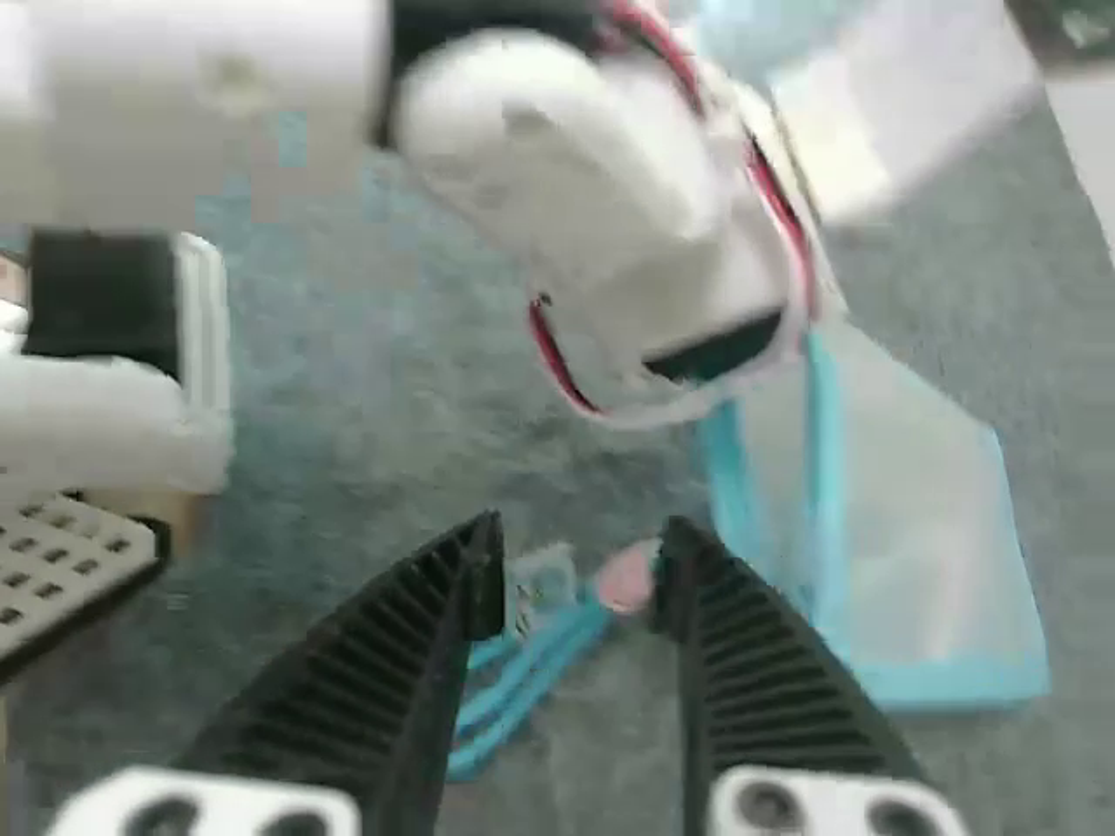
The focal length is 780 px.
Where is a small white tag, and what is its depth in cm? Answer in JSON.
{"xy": [544, 584], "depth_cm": 28.6}
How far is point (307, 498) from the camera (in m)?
0.271
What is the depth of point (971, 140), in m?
0.456
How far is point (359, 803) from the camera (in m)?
0.077
